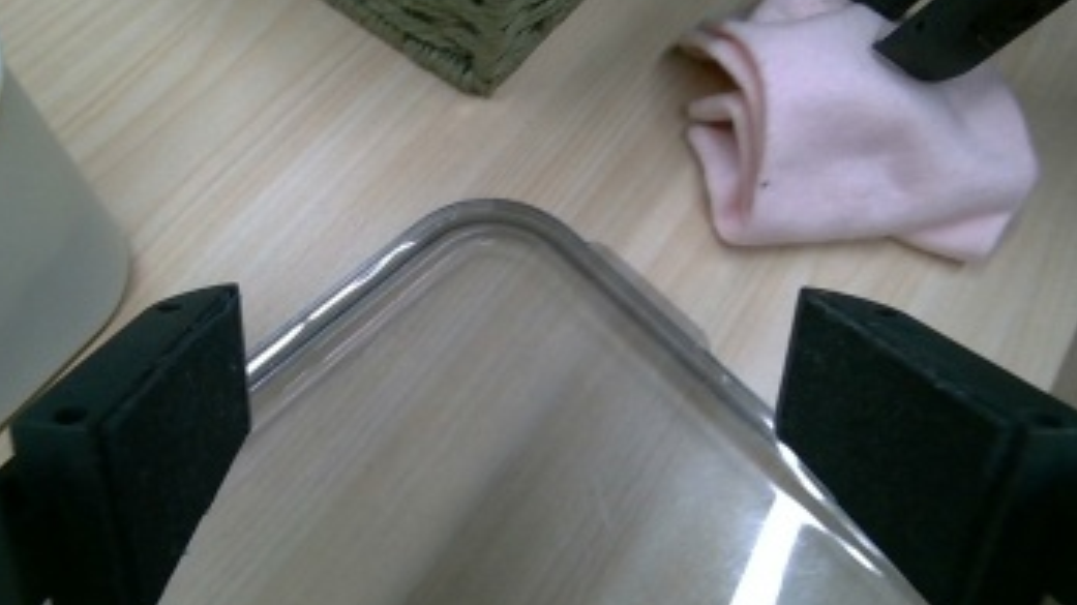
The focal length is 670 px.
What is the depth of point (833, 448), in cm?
9.0
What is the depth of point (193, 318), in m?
0.088
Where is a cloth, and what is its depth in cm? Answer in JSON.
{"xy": [848, 150], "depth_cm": 18.2}
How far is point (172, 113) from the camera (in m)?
0.203
